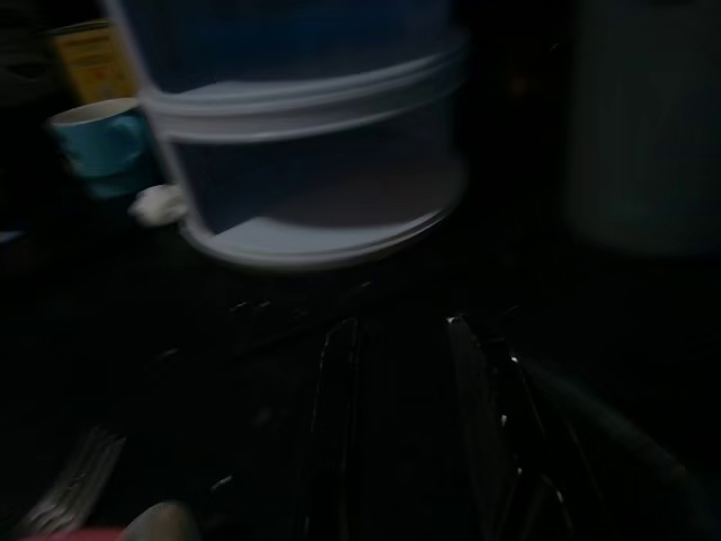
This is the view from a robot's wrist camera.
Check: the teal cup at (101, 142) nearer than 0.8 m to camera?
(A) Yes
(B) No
(A)
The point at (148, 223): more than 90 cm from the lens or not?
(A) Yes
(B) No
(B)
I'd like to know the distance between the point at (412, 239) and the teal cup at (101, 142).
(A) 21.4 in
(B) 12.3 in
(B)
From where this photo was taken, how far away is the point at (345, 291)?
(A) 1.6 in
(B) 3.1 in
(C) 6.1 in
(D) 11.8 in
(D)
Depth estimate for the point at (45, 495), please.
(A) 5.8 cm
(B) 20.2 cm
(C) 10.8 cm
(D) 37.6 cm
(B)
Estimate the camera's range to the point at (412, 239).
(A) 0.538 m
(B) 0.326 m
(B)
